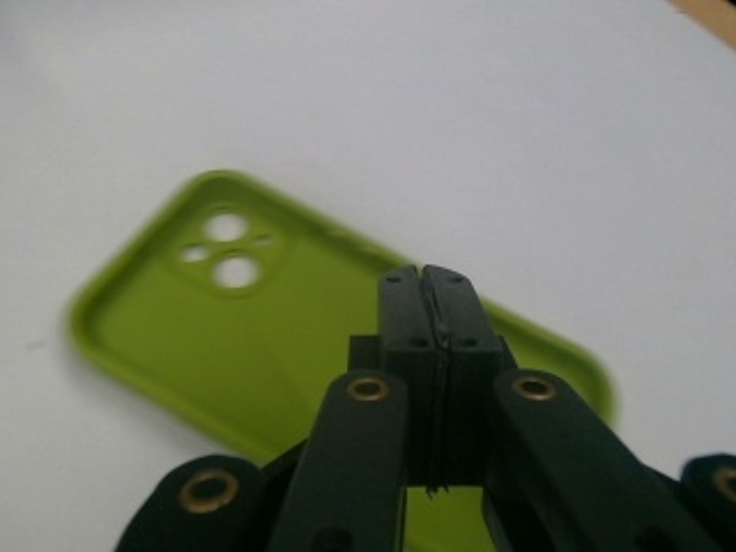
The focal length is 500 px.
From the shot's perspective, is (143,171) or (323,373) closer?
(323,373)

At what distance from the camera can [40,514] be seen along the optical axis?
0.12 m

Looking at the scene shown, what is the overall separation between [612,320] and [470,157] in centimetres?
8.5

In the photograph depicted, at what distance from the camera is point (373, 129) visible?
0.682ft

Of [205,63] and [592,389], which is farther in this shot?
[205,63]

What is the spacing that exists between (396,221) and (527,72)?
12.0cm

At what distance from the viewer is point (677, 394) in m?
0.17

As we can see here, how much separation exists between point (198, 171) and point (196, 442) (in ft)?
0.32

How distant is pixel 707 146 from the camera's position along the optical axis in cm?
23.8

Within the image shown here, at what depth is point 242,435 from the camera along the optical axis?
0.14m

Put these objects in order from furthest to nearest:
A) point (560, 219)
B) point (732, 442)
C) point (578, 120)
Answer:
point (578, 120), point (560, 219), point (732, 442)

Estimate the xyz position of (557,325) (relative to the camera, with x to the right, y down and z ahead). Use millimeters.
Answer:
(67, 17, 174)

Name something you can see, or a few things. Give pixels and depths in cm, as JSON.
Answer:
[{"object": "green phone case", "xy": [235, 346], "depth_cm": 15.2}]

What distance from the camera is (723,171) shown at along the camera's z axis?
9.07 inches

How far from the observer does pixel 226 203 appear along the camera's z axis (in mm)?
178

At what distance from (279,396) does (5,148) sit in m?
0.13

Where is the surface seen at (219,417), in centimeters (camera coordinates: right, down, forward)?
(-4.2, 4.0, 14.1)

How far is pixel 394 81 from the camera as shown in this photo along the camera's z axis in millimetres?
225
